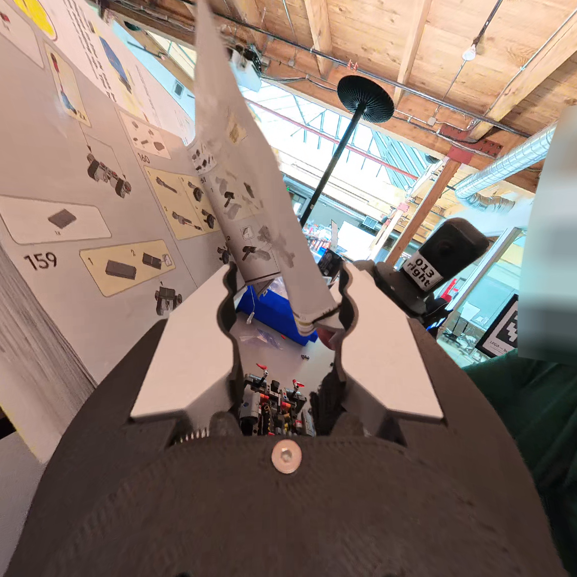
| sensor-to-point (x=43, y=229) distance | 10 centimetres |
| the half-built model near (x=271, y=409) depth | 38 centimetres |
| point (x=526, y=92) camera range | 246 centimetres |
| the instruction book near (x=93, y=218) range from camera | 13 centimetres |
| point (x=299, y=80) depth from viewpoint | 416 centimetres |
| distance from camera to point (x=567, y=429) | 29 centimetres |
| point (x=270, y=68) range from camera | 423 centimetres |
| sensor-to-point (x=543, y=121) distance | 305 centimetres |
